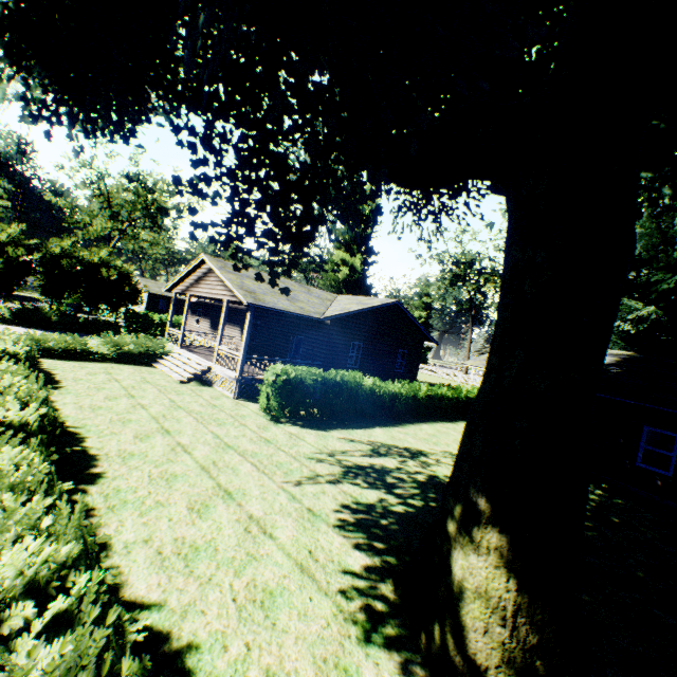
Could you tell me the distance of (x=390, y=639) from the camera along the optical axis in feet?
15.2

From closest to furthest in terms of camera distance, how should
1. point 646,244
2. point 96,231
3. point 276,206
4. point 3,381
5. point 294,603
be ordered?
point 294,603 < point 276,206 < point 3,381 < point 646,244 < point 96,231

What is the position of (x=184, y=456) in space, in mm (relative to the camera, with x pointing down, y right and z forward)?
(3103, -4050, 8906)

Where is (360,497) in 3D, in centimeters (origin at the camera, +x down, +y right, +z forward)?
(401, 55, 852)

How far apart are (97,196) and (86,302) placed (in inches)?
788

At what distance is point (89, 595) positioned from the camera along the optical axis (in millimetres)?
2930

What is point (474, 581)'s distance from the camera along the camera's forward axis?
4.15 m

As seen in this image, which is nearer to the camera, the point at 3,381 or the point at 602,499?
the point at 3,381

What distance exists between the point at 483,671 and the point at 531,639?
0.67m

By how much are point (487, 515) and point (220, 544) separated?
4437 millimetres

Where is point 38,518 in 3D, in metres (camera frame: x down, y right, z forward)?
(2.39, -3.97, 4.48)

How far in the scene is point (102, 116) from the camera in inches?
224

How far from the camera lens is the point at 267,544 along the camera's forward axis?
6.09 m

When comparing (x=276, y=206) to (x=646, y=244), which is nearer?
(x=276, y=206)

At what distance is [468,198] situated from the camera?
11883mm

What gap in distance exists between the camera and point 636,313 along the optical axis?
73.9ft

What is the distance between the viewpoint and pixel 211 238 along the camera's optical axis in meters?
6.65

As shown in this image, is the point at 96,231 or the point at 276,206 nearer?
the point at 276,206

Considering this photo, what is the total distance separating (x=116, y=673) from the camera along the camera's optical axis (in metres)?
2.90

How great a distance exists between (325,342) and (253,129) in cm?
1282

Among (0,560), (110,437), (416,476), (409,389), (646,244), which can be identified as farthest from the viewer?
(646,244)

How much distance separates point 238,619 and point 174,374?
581 inches

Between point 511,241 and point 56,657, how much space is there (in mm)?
6465
